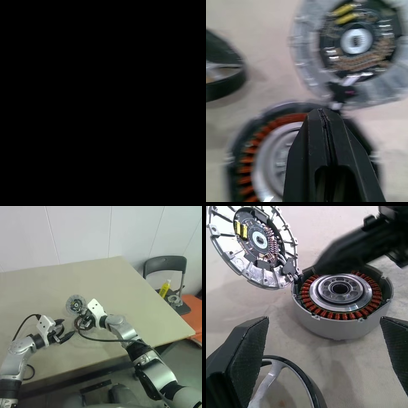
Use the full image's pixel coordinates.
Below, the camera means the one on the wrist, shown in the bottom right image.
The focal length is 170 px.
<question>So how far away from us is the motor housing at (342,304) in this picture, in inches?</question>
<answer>6 inches</answer>
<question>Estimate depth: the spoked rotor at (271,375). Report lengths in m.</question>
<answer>0.13 metres</answer>
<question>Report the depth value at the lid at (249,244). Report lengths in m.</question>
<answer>0.14 metres</answer>
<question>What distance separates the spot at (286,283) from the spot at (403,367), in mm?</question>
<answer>119 millimetres</answer>
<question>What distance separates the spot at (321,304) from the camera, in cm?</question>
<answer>15 centimetres</answer>
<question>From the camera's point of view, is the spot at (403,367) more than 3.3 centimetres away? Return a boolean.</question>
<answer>true</answer>
